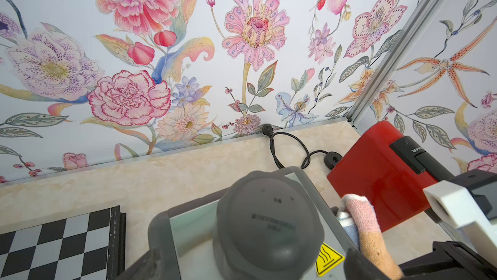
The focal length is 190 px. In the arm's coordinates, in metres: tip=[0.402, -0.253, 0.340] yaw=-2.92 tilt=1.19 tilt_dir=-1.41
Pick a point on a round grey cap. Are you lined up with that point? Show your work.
Round grey cap: at (266, 237)
Spot straight below the gripper: (249, 267)
Error right in the image ≈ 0.009 m
Error up in the image ≈ 0.013 m
Image right, in the arm's axes = (cos(yaw), sin(yaw)) = (cos(-2.92), sin(-2.92)) = (-0.976, -0.220)
Image up, in the arm's axes = (-sin(yaw), cos(yaw)) = (0.220, -0.976)
Move = error right × image right + error up × image up = 0.009 × (-0.976, -0.220) + 0.013 × (0.220, -0.976) = (-0.006, -0.015) m
Target = tip + move = (0.402, -0.253) + (-0.006, -0.015) = (0.396, -0.268) m
Distance to move = √((-0.006)² + (-0.015)²) = 0.016 m
Lined up (within 0.02 m)? 0.016 < 0.02, so yes
